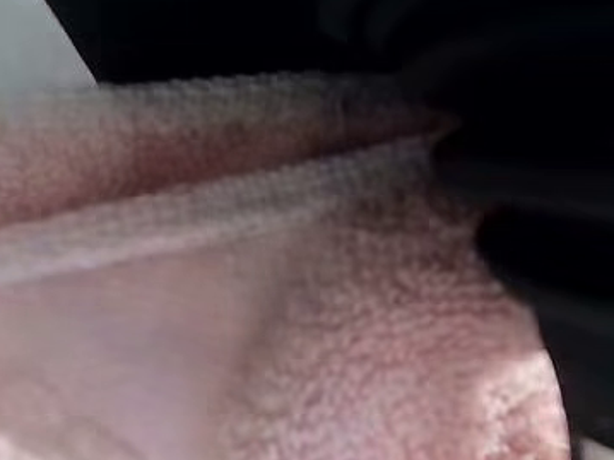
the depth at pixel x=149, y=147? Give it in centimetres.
Roughly 10.5 centimetres.
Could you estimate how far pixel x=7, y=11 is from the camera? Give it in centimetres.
Roughly 13.1 centimetres.
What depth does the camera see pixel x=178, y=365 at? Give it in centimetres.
Roughly 11.0 centimetres.
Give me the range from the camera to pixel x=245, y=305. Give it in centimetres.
Roughly 10.5 centimetres.
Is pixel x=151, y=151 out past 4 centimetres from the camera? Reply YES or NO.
YES.
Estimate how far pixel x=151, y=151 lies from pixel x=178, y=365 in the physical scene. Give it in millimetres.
Roughly 43 millimetres.
